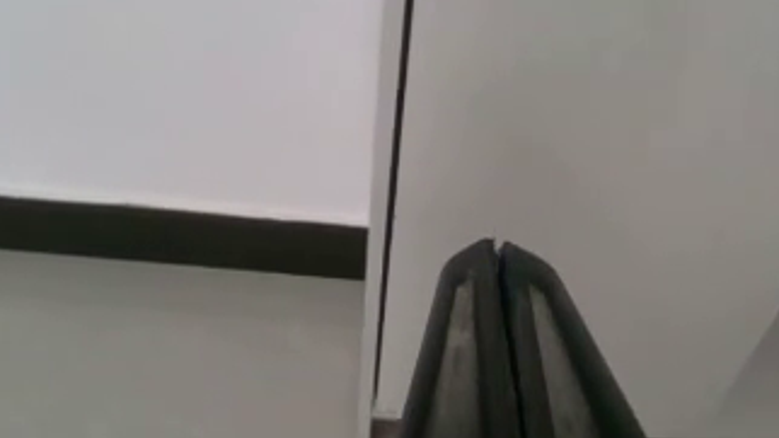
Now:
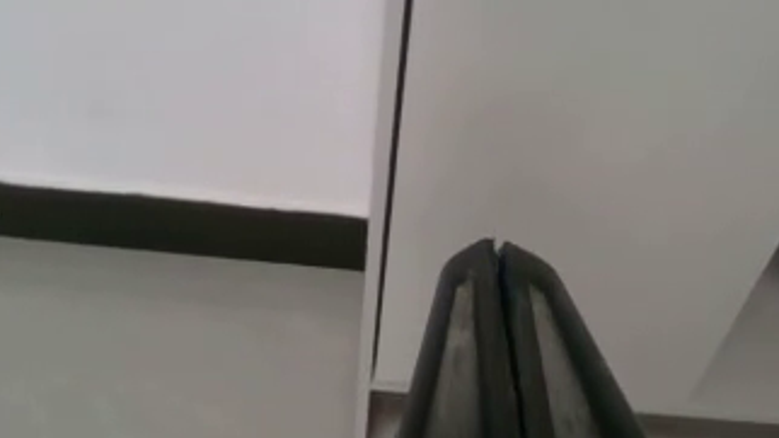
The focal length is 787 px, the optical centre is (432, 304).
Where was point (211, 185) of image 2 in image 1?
[206, 195]
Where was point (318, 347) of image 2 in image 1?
[318, 363]
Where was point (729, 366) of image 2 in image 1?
[747, 388]
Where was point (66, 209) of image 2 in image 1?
[57, 220]
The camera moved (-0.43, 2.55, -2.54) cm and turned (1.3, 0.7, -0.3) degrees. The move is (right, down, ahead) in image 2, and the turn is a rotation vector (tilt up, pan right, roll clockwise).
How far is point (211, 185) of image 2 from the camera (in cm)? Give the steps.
Match in image 1: (206, 195)
Lens distortion: small
Corrected for the turn = (206, 195) rotated by (-1.3, -0.7, 0.3) degrees = (197, 212)
Parallax in y = 212 - 185 = 27 px
Pixels from centre = 212 - 304 = -92 px
Depth = (focal length * move down - pixels from centre * move ahead) / parallax = (787 * 2.55 - (-92) * (-2.54)) / 27 = (2006.85 - 233.68) / 27 = 1773.17 / 27 = 65.7 cm
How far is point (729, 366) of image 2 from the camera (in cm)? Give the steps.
Match in image 1: (747, 388)
Lens distortion: small
Corrected for the turn = (747, 388) rotated by (-1.3, -0.7, 0.3) degrees = (736, 407)
Parallax in y = 407 - 366 = 41 px
Pixels from centre = 407 - 304 = 103 px
Depth = (focal length * move down - pixels from centre * move ahead) / parallax = (787 * 2.55 - 103 * (-2.54)) / 41 = (2006.85 - (-261.62)) / 41 = 2268.47 / 41 = 55.3 cm
